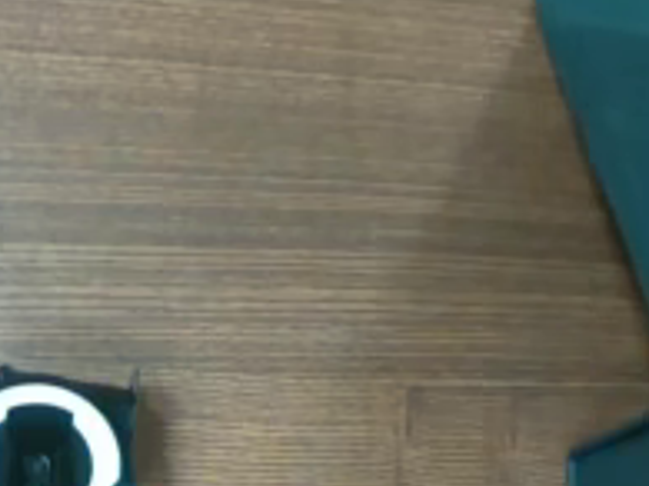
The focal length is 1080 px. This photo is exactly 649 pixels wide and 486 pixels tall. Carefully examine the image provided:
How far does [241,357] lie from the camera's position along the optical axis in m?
0.346

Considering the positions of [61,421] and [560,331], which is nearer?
[61,421]

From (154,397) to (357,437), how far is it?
65mm

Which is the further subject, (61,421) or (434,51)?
(434,51)

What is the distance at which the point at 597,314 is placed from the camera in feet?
1.228

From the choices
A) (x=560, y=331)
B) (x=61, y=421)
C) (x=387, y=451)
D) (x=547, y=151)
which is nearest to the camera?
(x=61, y=421)

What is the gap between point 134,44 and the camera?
37.7 cm

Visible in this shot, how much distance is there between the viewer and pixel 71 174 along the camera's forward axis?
357 mm

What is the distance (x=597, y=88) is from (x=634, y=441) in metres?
0.138

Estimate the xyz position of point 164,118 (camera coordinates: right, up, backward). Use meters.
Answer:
(-0.053, 0.042, -0.369)

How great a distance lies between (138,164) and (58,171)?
2.6 cm

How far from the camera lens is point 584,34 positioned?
0.413 metres

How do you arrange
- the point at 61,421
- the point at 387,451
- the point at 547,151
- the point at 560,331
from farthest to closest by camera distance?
the point at 547,151
the point at 560,331
the point at 387,451
the point at 61,421

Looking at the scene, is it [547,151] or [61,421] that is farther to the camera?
[547,151]

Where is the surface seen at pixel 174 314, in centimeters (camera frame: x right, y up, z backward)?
(-4.7, -2.3, -34.7)

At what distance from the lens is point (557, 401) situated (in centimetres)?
36.0

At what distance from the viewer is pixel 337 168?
1.230ft

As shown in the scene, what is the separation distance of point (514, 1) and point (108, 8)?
151mm

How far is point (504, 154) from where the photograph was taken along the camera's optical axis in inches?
15.33

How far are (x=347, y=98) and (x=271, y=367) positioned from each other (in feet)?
0.336

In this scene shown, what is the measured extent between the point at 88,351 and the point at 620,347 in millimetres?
180

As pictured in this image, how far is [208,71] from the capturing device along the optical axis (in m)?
0.378

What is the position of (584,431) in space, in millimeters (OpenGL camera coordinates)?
(88, -64, -358)
